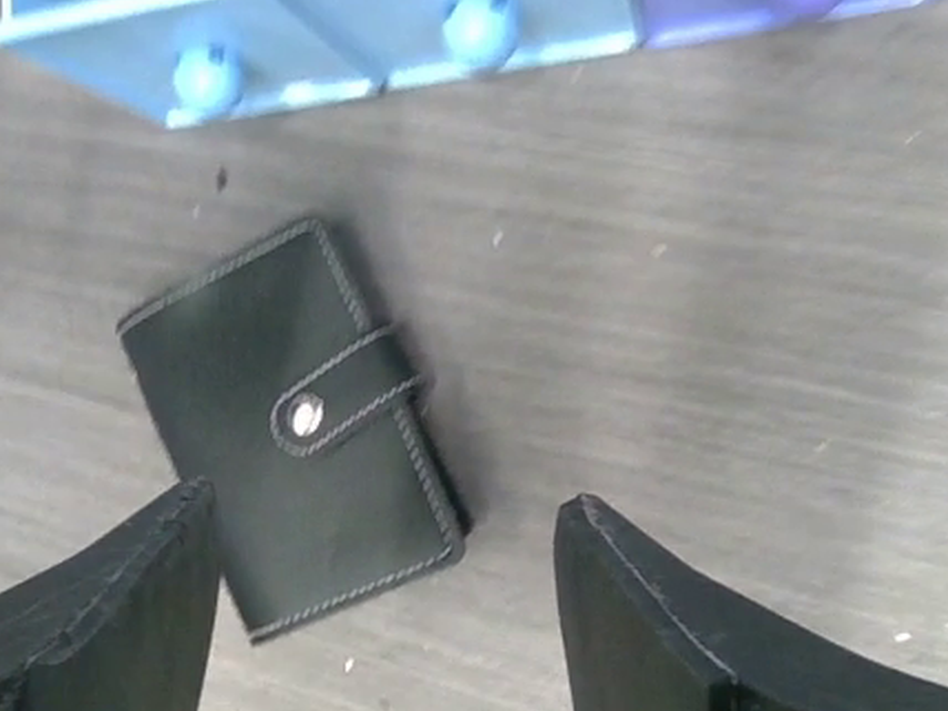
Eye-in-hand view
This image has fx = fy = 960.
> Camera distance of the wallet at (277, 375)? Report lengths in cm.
26.7
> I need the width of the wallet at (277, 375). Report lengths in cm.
7.5
